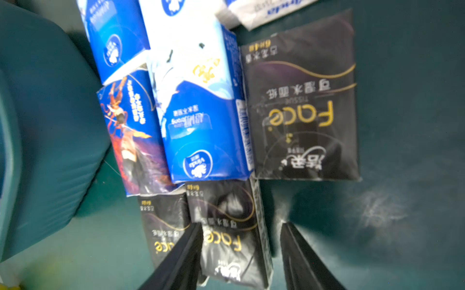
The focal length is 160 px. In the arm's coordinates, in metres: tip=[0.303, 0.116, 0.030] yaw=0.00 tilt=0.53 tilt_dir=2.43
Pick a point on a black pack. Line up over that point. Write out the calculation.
Black pack: at (231, 240)
Where the gripper would land: (234, 236)
Offset right in the image ≈ -0.001 m
Offset up in the image ≈ -0.002 m
Image right, in the arm's axes = (cos(yaw), sin(yaw)) = (cos(0.00), sin(0.00)) = (1.000, 0.000)
Image up, in the arm's axes = (-sin(yaw), cos(yaw)) = (0.000, 1.000)
Move = offset right · image right + offset up · image up = -0.001 · (1.000, 0.000) + (-0.002) · (0.000, 1.000) = (-0.001, -0.002) m
Target = tip + move = (0.303, 0.116) + (-0.001, -0.002) = (0.302, 0.114) m
Length of the move = √((-0.001)² + (-0.002)²) = 0.002 m
Already lined up (within 0.02 m)? 0.002 < 0.02, so yes
